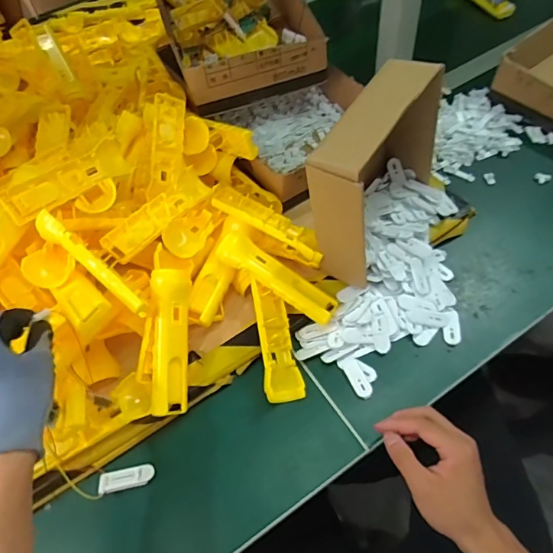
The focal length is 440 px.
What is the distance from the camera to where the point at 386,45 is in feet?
2.18

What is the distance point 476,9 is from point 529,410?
0.95m

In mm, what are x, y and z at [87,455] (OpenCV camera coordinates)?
(-207, 196, 484)

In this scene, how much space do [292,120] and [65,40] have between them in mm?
525

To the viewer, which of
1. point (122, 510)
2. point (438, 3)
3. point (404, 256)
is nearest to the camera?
point (122, 510)

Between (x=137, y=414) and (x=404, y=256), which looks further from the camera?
(x=404, y=256)

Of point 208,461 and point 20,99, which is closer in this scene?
point 208,461

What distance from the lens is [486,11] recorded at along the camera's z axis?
913 mm

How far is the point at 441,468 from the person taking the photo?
42.2 centimetres

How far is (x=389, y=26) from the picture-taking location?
0.64 meters

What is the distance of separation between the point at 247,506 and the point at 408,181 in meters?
0.46

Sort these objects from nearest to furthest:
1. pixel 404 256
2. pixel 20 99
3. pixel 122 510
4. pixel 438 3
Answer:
pixel 122 510, pixel 404 256, pixel 20 99, pixel 438 3

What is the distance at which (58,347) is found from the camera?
1.621ft

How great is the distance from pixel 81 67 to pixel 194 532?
79.1cm

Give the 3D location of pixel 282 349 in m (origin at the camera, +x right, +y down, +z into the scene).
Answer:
(0.007, 0.089, 0.538)

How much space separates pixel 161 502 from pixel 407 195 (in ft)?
1.59

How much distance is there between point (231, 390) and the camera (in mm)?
531

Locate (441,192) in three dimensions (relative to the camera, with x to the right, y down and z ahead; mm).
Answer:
(238, -120, 636)

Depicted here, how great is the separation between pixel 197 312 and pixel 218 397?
0.345 ft

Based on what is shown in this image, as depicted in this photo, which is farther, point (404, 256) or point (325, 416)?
point (404, 256)

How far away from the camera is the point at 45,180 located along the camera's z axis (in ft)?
1.72

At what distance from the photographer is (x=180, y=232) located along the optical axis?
55.4 cm

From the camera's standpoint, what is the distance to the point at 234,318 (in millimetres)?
570
